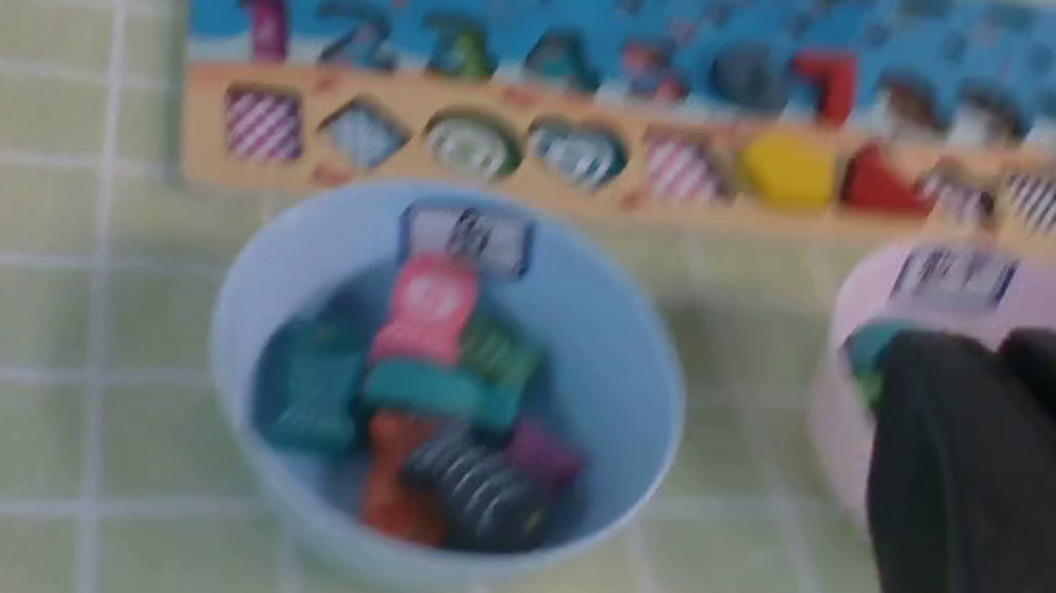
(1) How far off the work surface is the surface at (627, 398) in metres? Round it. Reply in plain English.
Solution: Its height is 0.03 m.
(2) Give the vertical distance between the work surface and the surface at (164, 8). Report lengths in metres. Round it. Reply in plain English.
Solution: It's 0.00 m up.
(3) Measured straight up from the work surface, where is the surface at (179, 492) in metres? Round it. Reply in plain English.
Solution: It's 0.00 m up.
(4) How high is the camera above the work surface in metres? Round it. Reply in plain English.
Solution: The camera is at 0.30 m.
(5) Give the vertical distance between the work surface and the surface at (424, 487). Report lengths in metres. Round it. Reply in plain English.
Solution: It's 0.02 m up.
